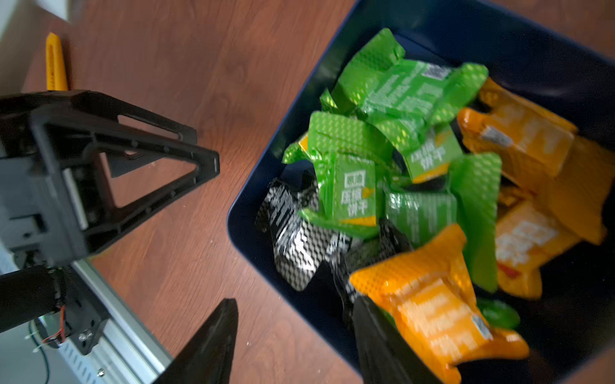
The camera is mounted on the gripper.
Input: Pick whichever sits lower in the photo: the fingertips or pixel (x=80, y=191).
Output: In the photo, the fingertips appear lower than pixel (x=80, y=191).
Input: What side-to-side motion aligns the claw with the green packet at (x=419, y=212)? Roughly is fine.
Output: 3 in to the right, roughly.
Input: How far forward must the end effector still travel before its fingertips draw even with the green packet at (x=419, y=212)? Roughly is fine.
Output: Roughly 2 in.
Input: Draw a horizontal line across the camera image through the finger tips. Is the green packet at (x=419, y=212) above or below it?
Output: In the camera image, the green packet at (x=419, y=212) is above the finger tips.
